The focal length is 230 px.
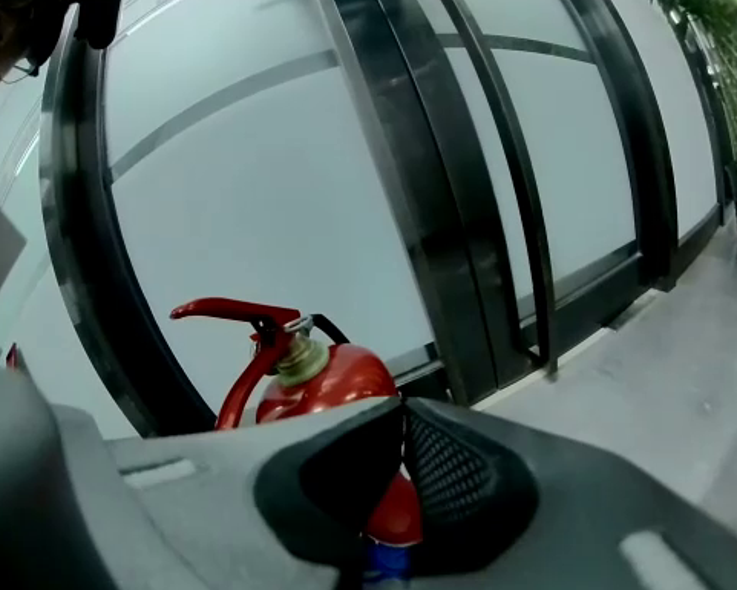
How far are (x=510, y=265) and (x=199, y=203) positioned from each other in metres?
0.66

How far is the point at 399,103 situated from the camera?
35.8cm

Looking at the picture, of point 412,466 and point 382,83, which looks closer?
point 412,466

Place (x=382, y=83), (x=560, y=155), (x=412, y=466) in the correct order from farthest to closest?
1. (x=560, y=155)
2. (x=382, y=83)
3. (x=412, y=466)

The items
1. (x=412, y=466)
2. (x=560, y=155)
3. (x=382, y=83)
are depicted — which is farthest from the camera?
(x=560, y=155)

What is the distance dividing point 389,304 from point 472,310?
0.599 ft

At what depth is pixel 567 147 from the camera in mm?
393

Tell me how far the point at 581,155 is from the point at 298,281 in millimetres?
781

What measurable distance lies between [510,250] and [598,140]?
0.49 m

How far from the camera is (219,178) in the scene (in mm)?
388

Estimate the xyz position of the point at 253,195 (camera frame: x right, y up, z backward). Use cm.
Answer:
(-22.0, 18.3, -40.0)

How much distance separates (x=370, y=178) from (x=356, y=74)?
0.18 m

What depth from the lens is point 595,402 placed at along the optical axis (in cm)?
36.5

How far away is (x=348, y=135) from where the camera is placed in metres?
0.38

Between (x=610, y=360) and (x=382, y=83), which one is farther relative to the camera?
(x=610, y=360)

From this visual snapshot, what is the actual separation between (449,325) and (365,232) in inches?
10.32

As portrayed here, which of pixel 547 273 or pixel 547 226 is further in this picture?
pixel 547 226

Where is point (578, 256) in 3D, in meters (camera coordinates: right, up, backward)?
(0.569, 0.102, -0.471)

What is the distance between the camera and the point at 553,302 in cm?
39.0

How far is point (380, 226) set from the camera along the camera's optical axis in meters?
0.42

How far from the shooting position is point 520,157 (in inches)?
12.34

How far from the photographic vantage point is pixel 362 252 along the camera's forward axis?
0.44 metres

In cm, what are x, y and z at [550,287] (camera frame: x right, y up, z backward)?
(36.8, 1.3, -38.1)
